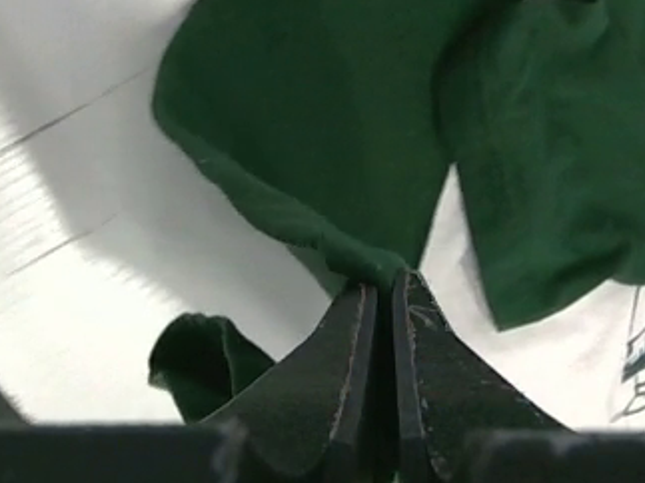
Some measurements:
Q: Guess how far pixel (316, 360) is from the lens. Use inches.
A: It's about 3.9 in away.
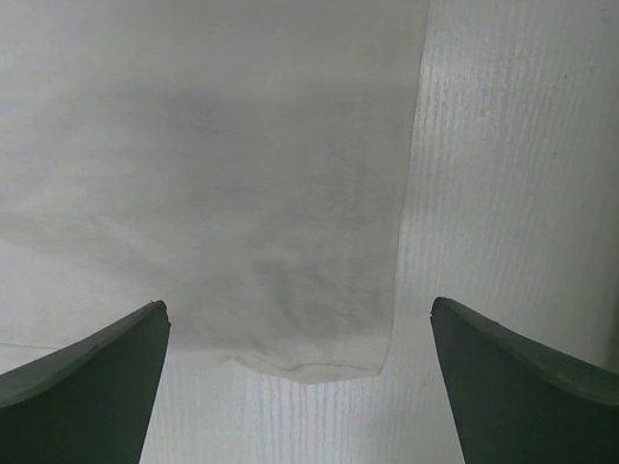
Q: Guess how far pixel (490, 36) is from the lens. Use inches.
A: It's about 6.9 in away.
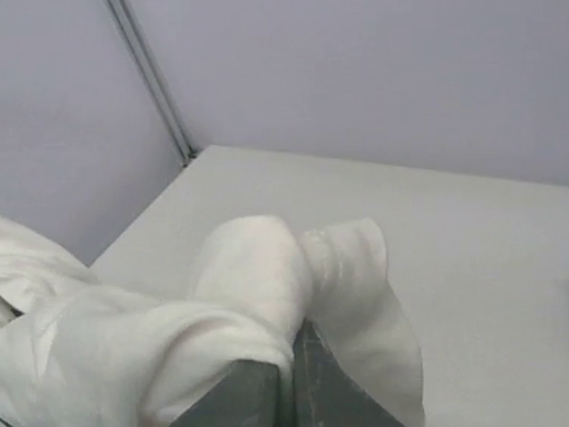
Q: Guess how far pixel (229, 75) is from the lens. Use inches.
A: It's about 42.3 in away.
